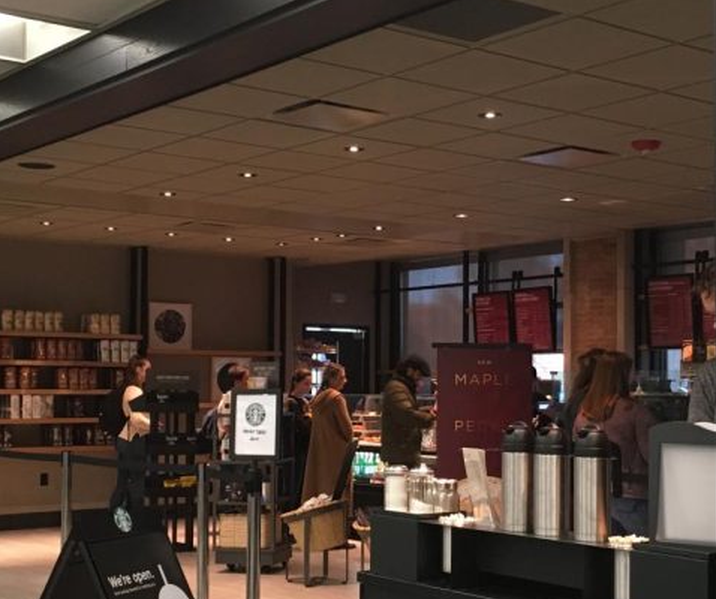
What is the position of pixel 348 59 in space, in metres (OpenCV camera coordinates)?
(-0.04, -1.09, 5.69)

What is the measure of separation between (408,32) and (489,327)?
27.8 ft

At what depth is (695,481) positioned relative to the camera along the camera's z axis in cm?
283

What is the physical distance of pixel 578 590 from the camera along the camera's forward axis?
10.6 ft

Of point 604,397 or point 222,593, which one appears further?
point 222,593

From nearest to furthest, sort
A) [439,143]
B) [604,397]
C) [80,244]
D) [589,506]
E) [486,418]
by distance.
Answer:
1. [589,506]
2. [604,397]
3. [439,143]
4. [486,418]
5. [80,244]

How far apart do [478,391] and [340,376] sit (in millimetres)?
1036

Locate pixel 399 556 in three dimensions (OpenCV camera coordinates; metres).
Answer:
(0.12, 0.74, 3.56)

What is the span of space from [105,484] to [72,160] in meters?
5.66

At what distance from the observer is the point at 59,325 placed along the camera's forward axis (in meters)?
12.5

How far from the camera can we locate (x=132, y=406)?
10.1 m

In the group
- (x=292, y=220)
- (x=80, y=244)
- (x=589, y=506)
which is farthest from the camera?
(x=80, y=244)

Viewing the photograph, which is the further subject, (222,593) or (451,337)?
(451,337)

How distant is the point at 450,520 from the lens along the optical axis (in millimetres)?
3500

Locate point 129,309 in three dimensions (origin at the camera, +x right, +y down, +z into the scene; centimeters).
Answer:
(-242, 10, 1314)

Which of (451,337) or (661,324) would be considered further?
(451,337)

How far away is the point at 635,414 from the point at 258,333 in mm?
8364

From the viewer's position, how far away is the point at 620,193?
9384 millimetres

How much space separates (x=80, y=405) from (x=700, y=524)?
10.5 meters

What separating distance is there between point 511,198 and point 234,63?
507 cm

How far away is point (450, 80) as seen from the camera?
6.04 meters

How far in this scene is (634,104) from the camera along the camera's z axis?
21.4 ft

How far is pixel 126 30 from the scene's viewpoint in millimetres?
5100
